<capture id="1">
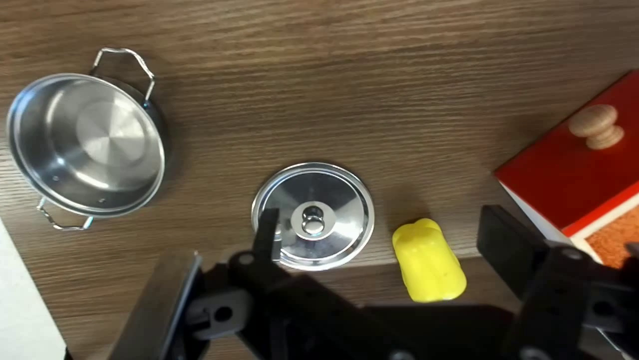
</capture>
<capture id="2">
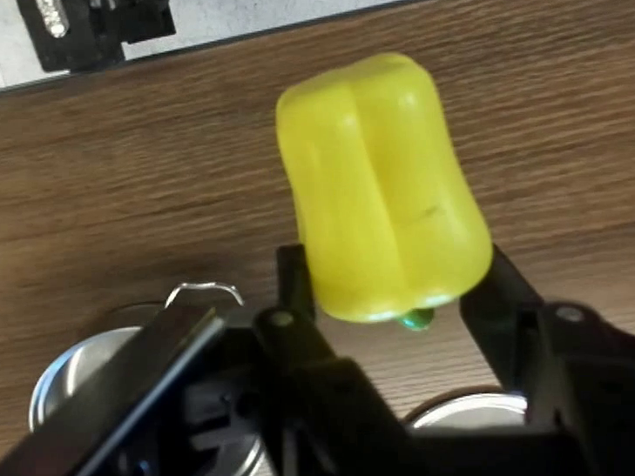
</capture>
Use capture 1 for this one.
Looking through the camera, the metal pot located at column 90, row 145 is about 275 mm away.
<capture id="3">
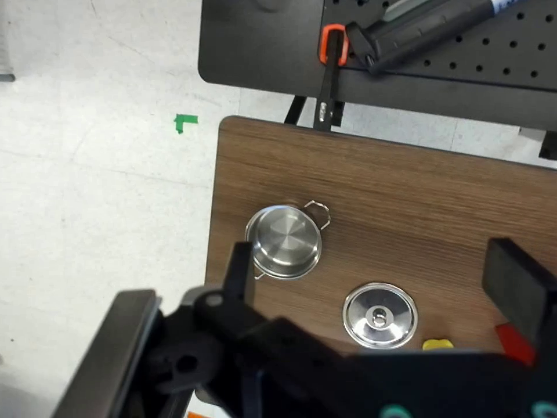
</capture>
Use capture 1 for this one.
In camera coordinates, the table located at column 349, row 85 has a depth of 259 mm.
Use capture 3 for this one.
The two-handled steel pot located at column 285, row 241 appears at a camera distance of 574 mm.
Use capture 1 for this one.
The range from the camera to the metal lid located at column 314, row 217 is 299 mm.
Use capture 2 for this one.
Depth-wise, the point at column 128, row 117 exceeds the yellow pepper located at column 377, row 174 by 102 mm.
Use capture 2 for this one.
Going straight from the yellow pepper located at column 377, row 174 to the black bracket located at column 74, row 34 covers 127 mm.
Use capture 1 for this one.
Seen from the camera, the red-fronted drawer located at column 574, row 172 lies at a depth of 231 mm.
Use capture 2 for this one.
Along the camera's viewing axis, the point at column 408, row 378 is 309 mm out.
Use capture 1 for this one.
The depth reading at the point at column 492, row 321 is 89 mm.
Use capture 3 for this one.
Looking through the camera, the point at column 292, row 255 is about 576 mm away.
